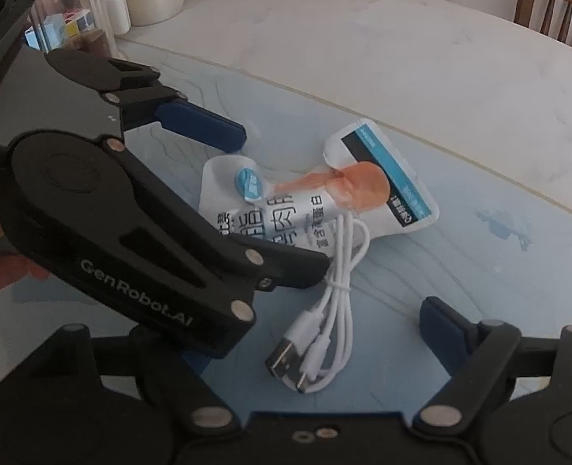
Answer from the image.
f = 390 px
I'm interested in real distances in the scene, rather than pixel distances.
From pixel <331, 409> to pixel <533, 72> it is 340 mm.
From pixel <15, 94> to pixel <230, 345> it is 111 mm.
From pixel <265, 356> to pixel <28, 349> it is 122 mm.
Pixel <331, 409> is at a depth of 138 mm.
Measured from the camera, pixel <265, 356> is 154 mm away.
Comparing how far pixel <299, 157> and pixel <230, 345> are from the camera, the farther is pixel <299, 157>.
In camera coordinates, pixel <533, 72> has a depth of 290 mm.
